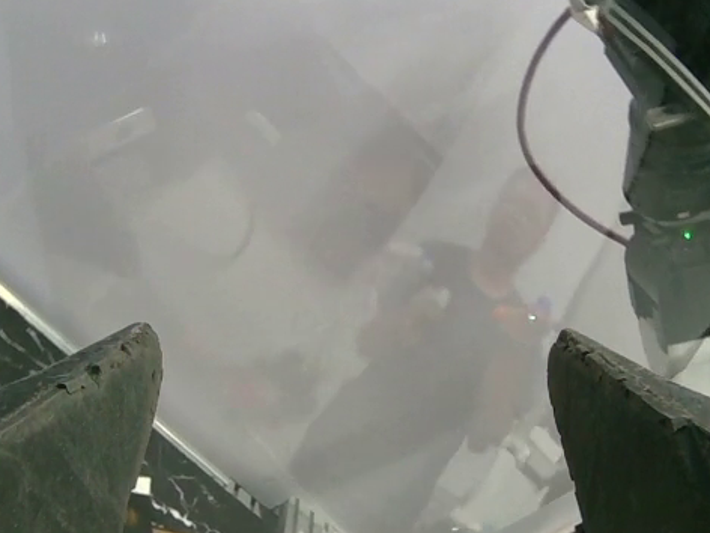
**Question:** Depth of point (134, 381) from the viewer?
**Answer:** It's roughly 13.2 centimetres from the lens.

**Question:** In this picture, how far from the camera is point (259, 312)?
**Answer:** About 74.9 centimetres.

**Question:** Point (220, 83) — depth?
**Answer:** The camera is 64.6 centimetres from point (220, 83).

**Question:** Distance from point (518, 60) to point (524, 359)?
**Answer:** Looks like 34.6 centimetres.

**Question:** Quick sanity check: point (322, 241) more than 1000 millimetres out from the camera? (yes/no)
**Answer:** no

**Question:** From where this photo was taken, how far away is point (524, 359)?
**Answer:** Its depth is about 77.9 centimetres.

